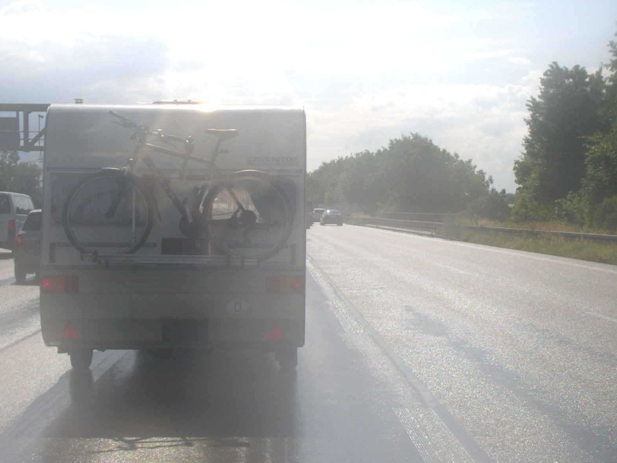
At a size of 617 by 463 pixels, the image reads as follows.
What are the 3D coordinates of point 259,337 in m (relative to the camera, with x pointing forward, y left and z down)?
(10.75, 0.39, 0.84)

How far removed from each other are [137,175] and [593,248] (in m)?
35.6

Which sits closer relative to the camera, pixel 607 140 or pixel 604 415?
pixel 604 415

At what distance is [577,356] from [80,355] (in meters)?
5.54

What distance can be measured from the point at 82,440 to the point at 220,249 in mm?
2310

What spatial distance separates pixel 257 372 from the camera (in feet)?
35.3

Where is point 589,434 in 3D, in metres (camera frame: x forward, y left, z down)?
(9.04, -1.87, 1.34)

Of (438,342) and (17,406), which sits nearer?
(17,406)

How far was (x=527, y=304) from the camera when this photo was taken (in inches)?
832

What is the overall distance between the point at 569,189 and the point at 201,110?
2232 inches

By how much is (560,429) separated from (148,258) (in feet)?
11.3

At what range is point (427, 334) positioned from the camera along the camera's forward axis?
1648cm

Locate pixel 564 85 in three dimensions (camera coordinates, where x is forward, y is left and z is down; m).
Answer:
(67.27, -12.73, -7.19)

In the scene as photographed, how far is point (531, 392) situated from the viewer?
11.3 m

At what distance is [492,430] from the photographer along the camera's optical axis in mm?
9243

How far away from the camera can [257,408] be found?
10627mm

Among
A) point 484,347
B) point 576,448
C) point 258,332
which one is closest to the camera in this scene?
point 576,448

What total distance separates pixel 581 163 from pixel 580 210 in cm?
658

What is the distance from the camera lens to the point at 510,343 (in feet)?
50.5

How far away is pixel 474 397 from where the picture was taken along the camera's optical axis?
36.6 ft

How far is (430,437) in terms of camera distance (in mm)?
9035

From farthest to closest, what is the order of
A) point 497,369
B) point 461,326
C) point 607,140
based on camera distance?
point 607,140, point 461,326, point 497,369

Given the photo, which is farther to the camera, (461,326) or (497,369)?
(461,326)
